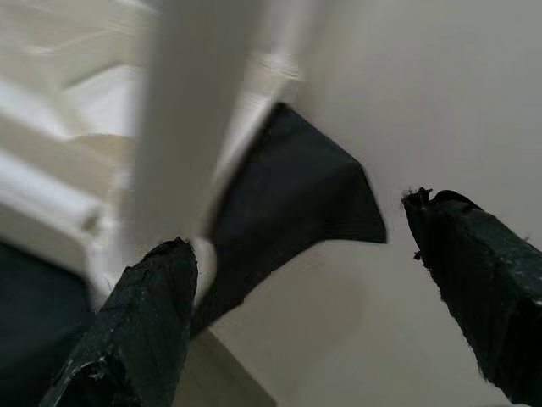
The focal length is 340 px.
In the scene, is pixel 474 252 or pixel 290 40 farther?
pixel 290 40

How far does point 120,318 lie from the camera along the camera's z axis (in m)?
0.065

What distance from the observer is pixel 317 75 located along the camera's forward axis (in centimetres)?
35.0

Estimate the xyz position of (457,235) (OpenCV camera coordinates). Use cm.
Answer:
(4.3, 0.9, 7.9)

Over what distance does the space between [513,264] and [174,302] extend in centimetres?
7.4

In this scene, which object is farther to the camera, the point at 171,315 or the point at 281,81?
the point at 281,81

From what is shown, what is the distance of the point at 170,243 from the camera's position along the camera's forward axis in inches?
3.79

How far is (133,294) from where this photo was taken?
0.071 metres

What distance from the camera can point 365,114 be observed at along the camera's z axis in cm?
33.7

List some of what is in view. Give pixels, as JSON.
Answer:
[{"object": "blurred white leg", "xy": [182, 110]}]

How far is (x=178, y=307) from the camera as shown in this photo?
8.6 cm

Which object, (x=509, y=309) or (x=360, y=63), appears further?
(x=360, y=63)

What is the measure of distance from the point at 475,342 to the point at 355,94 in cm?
29.6

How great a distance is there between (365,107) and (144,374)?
31.9 centimetres

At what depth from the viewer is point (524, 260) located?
0.066 meters

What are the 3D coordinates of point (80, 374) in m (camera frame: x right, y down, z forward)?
(-0.032, 0.030, 0.057)

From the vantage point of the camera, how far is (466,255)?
2.98 inches
